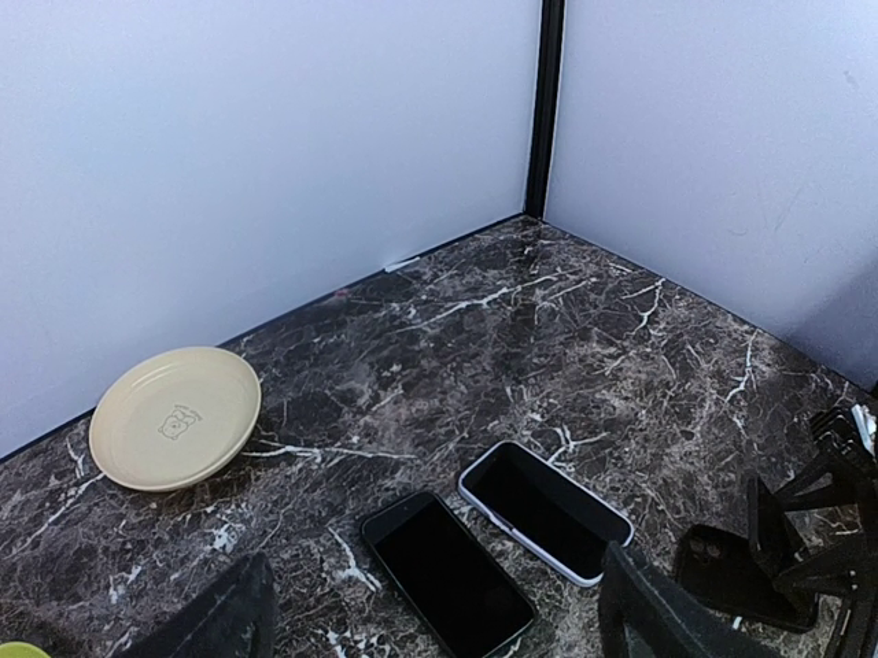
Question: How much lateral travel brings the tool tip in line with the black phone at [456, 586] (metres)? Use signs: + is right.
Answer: +0.018

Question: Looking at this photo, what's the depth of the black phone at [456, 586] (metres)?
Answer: 0.321

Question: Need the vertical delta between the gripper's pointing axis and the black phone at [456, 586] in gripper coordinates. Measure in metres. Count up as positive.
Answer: -0.220

